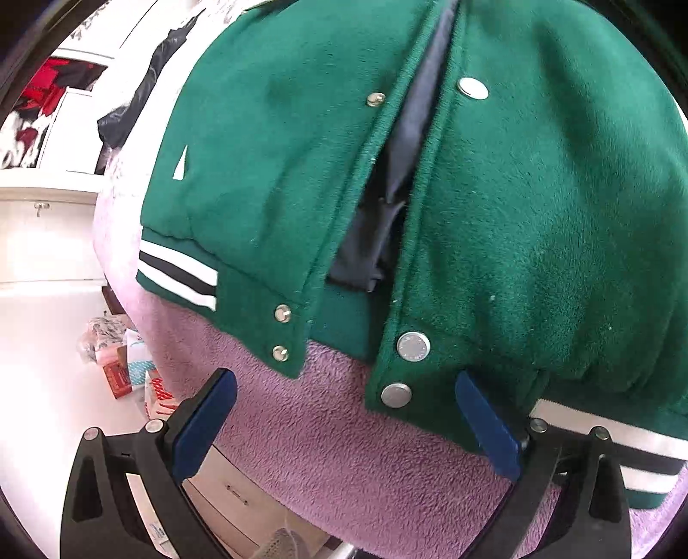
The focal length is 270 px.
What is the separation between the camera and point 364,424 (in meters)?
0.137

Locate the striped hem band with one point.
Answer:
(645, 438)

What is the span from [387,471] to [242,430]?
114 mm

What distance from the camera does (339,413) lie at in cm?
14.4

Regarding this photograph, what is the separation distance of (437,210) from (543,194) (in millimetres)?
45

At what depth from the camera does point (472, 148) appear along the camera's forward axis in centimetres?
8.3

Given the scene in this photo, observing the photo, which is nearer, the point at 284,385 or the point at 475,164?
the point at 475,164

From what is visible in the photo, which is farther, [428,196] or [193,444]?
[428,196]

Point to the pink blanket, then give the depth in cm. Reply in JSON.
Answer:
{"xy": [344, 452], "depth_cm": 14.0}

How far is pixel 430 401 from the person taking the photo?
0.352 ft

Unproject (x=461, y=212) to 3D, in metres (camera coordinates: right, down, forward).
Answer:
(0.044, -0.030, 0.090)

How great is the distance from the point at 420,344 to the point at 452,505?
4.31 inches

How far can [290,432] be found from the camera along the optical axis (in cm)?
15.7

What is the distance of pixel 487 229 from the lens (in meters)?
0.086

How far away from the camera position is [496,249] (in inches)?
3.36

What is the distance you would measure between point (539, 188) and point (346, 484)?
0.189 meters

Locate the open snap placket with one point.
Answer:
[404, 181]

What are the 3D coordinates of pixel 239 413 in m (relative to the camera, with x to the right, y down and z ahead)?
(-0.081, 0.094, 0.175)

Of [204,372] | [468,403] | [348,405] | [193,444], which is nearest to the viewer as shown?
[193,444]

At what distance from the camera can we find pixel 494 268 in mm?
86
